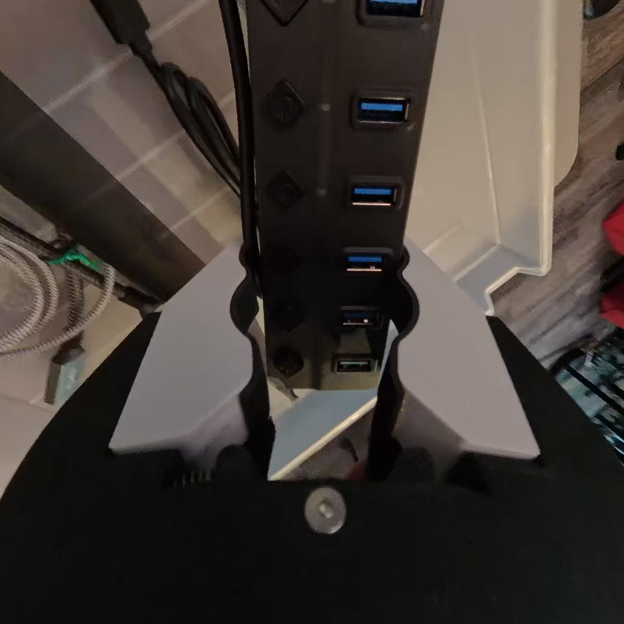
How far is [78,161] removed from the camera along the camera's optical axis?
5.68 inches

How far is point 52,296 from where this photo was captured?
17.4cm

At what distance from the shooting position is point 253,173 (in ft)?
0.319

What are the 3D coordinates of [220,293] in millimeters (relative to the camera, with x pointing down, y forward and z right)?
(-6, 99, -25)

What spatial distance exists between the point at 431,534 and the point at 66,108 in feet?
0.597

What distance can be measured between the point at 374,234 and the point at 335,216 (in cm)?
1.3

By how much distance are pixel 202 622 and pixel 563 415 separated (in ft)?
0.221

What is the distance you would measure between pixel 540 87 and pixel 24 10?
183 mm

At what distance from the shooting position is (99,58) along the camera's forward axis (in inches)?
5.05

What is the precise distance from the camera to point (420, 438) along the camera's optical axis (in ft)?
0.235

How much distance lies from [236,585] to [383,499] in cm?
2.2

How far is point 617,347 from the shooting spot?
280.3 cm

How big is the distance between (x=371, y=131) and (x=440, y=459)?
7.5cm

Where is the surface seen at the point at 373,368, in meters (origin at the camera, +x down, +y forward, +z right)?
(0.020, 0.139, 0.025)

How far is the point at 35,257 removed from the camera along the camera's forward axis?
0.511ft

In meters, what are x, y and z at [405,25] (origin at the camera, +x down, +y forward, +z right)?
(-0.063, 0.068, 0.021)

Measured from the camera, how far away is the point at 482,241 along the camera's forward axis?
0.186 metres

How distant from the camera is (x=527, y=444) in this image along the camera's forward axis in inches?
2.53
